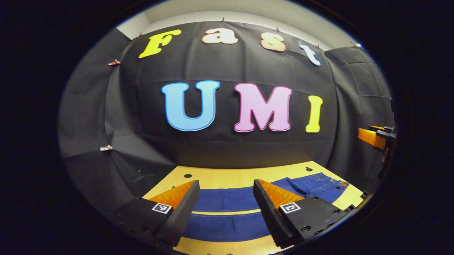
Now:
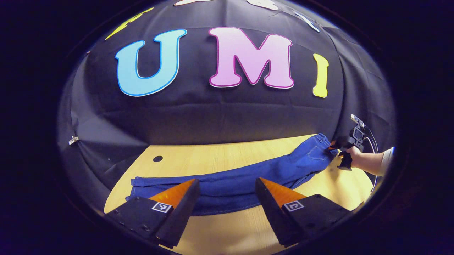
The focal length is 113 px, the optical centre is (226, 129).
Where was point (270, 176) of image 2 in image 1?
hidden
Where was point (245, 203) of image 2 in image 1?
hidden
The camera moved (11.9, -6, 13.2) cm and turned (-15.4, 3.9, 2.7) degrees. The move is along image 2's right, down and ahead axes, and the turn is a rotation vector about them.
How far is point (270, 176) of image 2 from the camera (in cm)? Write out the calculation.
Same point in image 1: hidden, so can't triangulate
Depth ≈ 34.7 cm
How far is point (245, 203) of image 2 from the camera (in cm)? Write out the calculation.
Same point in image 1: hidden, so can't triangulate
Depth ≈ 26.4 cm
